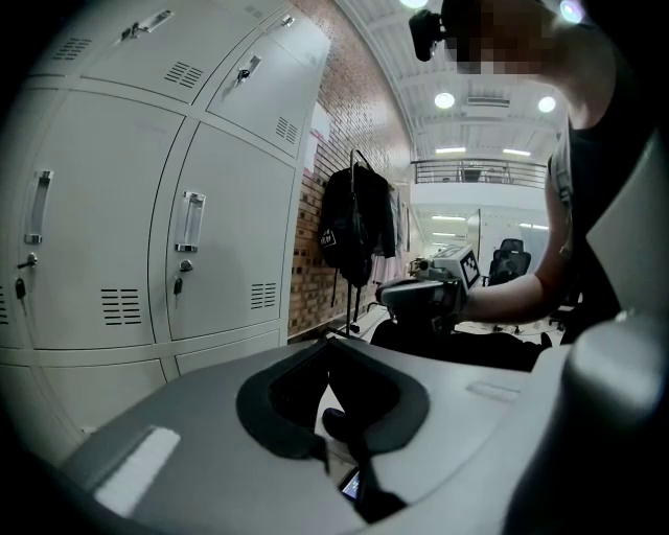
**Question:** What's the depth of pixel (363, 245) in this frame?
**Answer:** Approximately 34.7 in

